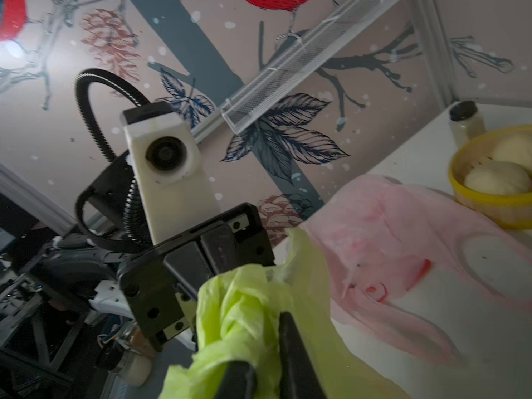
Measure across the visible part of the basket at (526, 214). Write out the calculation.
Real size ≈ 16.1 cm
Opposite edges: (520, 126), (525, 228)
Size in pixels = sqrt((525 - 520)^2 + (228 - 126)^2) = 102 px
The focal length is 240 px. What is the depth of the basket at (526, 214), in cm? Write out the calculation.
Distance = focal length * real size / size in pixels = 240 * 16.1 / 102 = 37.9 cm
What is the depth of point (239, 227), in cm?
18.3
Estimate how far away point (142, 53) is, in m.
0.54
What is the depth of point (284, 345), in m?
0.08
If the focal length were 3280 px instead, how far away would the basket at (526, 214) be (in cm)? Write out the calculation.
Distance = focal length * real size / size in pixels = 3280 * 16.1 / 102 = 517.7 cm
